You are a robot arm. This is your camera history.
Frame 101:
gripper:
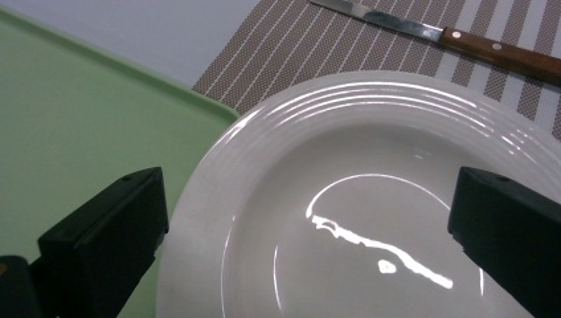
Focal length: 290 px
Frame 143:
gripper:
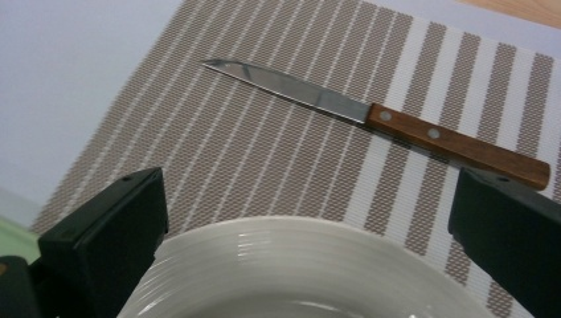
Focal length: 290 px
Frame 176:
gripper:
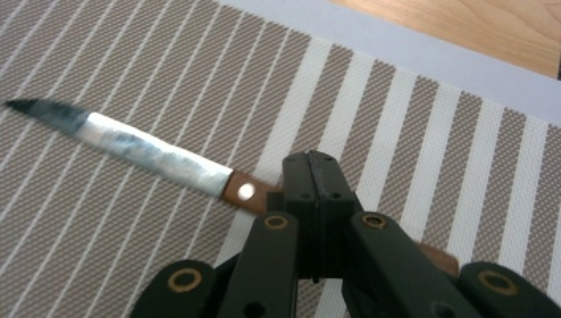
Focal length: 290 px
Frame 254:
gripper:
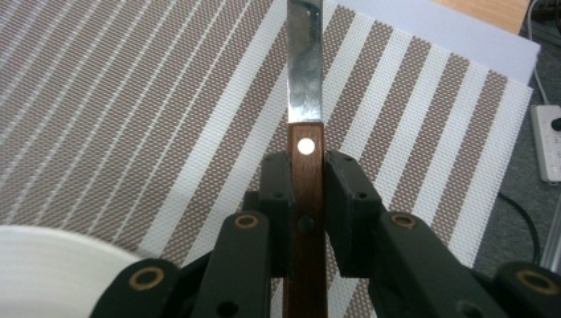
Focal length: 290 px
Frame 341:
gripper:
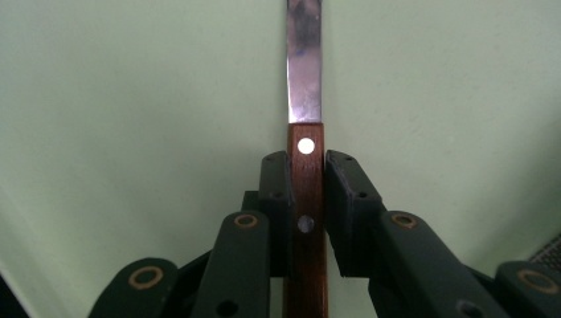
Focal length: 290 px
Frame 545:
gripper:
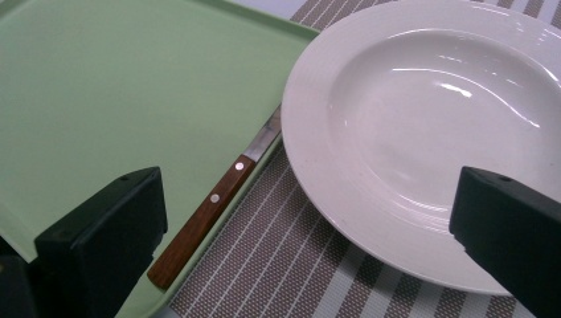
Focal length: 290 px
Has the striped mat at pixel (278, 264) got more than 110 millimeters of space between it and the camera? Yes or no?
Yes
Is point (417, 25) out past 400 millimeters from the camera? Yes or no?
No
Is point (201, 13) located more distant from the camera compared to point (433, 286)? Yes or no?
Yes
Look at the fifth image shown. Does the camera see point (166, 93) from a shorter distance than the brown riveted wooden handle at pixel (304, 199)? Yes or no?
No
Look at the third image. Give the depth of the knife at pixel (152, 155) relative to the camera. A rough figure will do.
About 126 millimeters
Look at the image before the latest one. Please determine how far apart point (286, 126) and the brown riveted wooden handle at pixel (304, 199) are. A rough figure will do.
About 38 millimeters
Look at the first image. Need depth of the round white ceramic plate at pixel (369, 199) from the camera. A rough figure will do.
About 163 millimeters
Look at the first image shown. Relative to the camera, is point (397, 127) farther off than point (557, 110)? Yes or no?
No
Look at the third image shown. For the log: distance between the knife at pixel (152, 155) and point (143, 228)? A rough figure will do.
About 31 millimeters
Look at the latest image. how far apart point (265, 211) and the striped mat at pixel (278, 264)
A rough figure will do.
About 36 millimeters
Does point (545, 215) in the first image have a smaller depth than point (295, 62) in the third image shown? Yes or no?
Yes
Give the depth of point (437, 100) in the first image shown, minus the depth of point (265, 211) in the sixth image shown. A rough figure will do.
-37 millimeters
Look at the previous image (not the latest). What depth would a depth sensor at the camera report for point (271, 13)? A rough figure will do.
About 120 millimeters
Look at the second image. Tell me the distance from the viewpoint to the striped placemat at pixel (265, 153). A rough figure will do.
About 165 millimeters
